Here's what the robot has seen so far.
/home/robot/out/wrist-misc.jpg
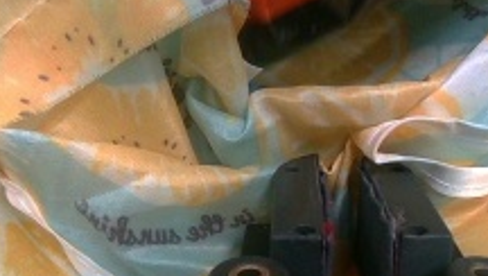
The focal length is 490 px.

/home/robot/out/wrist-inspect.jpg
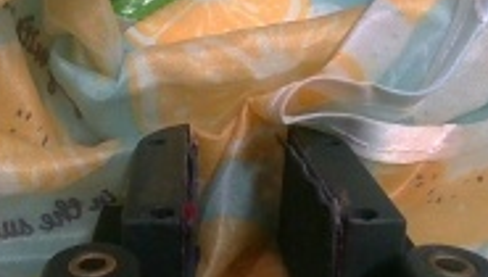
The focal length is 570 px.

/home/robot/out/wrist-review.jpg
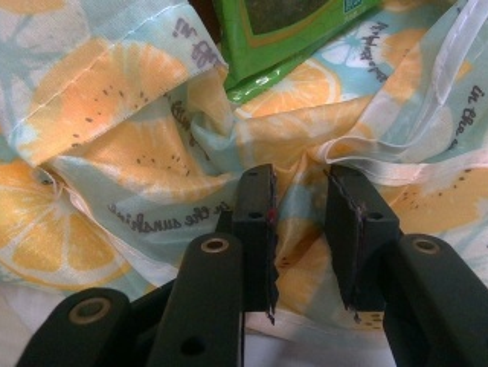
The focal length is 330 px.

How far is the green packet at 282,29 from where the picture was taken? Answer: 13.9 centimetres.
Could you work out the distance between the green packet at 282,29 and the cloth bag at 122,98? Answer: 8.5 centimetres.
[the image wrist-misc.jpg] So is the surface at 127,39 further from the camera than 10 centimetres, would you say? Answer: No.
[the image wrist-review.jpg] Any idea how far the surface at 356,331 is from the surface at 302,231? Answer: 2.9 centimetres.
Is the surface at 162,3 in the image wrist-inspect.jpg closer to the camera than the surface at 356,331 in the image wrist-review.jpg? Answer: No.
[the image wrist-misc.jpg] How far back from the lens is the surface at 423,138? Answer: 8.8 centimetres.
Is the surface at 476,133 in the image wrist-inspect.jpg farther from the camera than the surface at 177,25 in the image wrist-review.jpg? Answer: Yes.
